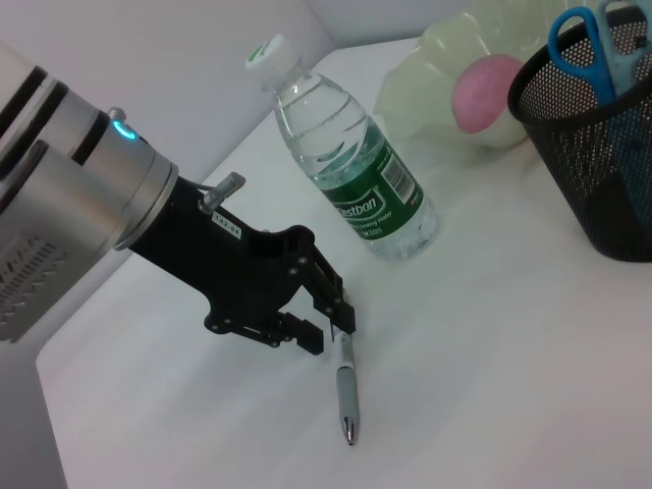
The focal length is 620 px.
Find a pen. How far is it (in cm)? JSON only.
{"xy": [346, 391], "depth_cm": 38.9}
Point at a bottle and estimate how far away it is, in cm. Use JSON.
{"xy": [357, 168], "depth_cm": 40.8}
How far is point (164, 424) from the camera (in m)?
0.50
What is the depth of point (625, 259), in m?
0.33
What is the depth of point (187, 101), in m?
0.85
